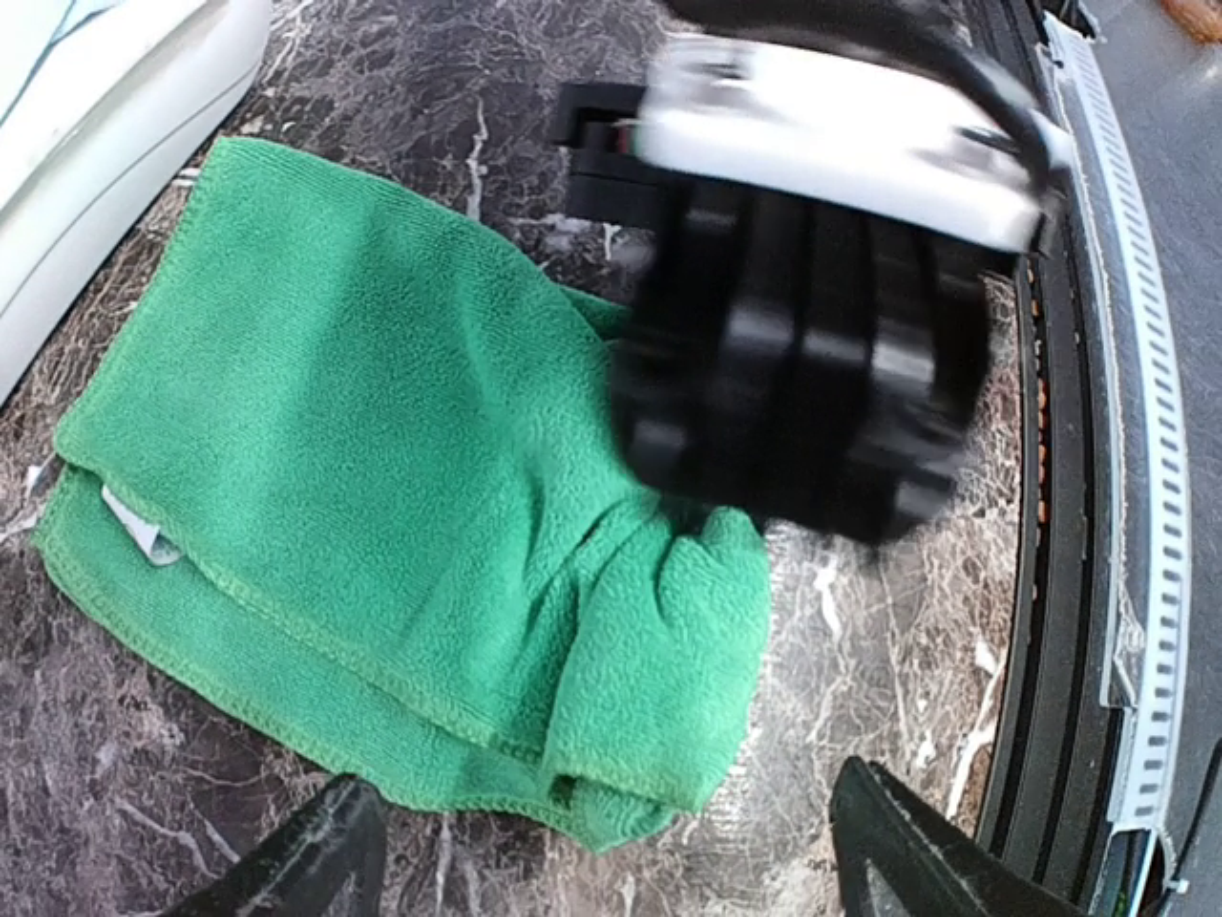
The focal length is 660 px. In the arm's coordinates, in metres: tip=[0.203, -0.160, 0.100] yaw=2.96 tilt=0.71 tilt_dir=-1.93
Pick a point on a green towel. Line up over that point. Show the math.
Green towel: pixel (430, 587)
Going straight down, the gripper lands at: (584, 766)
Error right in the image ≈ -0.036 m
Error up in the image ≈ 0.041 m
Image right, in the arm's axes = (cos(yaw), sin(yaw)) = (cos(2.96), sin(2.96)) = (-0.984, 0.181)
Image up, in the arm's axes = (-sin(yaw), cos(yaw)) = (-0.181, -0.984)
Move = error right × image right + error up × image up = -0.036 × (-0.984, 0.181) + 0.041 × (-0.181, -0.984) = (0.028, -0.047) m
New position = tip + move = (0.203, -0.160) + (0.028, -0.047) = (0.231, -0.207) m
Length of the move = √(0.028² + (-0.047)²) = 0.055 m
Already lined up (within 0.02 m)? 0.055 ≥ 0.02, so no
